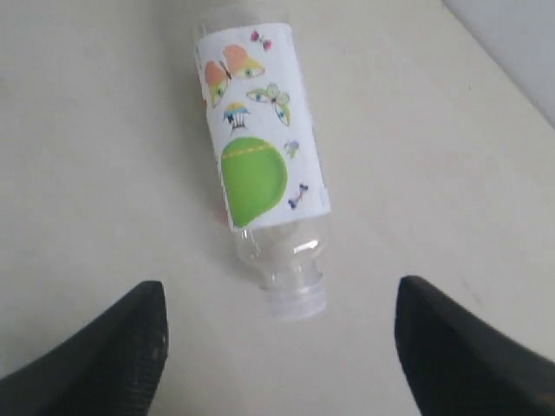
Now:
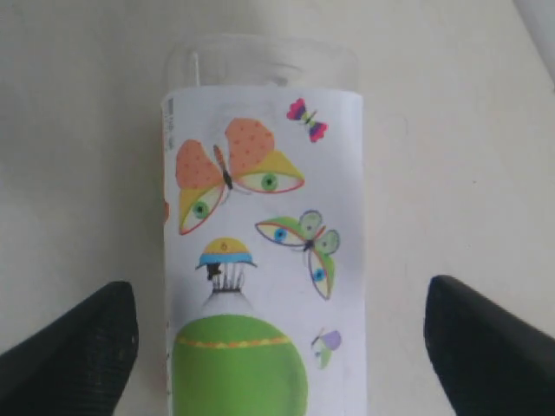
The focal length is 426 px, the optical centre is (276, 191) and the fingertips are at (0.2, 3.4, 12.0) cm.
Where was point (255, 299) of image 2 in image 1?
[252, 129]
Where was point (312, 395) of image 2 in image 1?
[289, 170]
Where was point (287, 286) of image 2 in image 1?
[266, 121]
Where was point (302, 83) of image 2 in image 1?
[256, 24]
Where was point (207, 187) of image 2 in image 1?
[220, 80]
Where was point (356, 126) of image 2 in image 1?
[288, 40]
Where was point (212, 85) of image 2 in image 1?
[213, 32]
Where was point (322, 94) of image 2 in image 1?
[265, 26]
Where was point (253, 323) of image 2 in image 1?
[253, 139]
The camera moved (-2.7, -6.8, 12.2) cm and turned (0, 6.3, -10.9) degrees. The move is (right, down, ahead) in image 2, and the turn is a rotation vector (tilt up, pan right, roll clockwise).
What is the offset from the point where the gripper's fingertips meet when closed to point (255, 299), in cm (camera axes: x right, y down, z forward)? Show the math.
Match in image 1: (252, 129)
Lens distortion: small
With the camera's turn undone = (252, 129) rotated by (0, -6.3, 10.9) degrees = (217, 120)
Disparity in y = 120 − 299 = -179 px
Pixels from centre = 120 − 191 = -71 px
Depth = (focal length × move down − pixels from centre × move ahead) / disparity = (426 × (-6.8) − (-71) × 12.2) / (-179) = (-2896.8 − (-866.2)) / (-179) = -2030.6 / (-179) = 11.3 cm
Right of the camera = (x − centre x) × depth / focal length = (255 − 276) × 11.3 / 426 = -0.6 cm
Down from the camera = (y − centre y) × depth / focal length = (299 − 191) × 11.3 / 426 = 2.9 cm
Offset = (right, down, depth) − fingertips = (-0.6, 2.9, 11.3) − (0.2, 3.4, 12.0) = (-0.8, -0.5, -0.7) cm
If I closed now, would that point be between the fingertips? yes
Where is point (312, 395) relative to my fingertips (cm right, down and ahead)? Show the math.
Match in image 1: (289, 170)
Lens distortion: small
With the camera's turn undone = (289, 170) rotated by (0, -6.3, 10.9) degrees = (246, 168)
Disparity in y = 168 − 395 = -227 px
Pixels from centre = 168 − 191 = -23 px
Depth = (focal length × move down − pixels from centre × move ahead) / disparity = (426 × (-6.8) − (-23) × 12.2) / (-227) = (-2896.8 − (-280.6)) / (-227) = -2616.2 / (-227) = 11.5 cm
Right of the camera = (x − centre x) × depth / focal length = (312 − 276) × 11.5 / 426 = 1.0 cm
Down from the camera = (y − centre y) × depth / focal length = (395 − 191) × 11.5 / 426 = 5.5 cm
Offset = (right, down, depth) − fingertips = (1.0, 5.5, 11.5) − (0.2, 3.4, 12.0) = (0.8, 2.1, -0.5) cm
If I closed now, would that point be between the fingertips? maybe
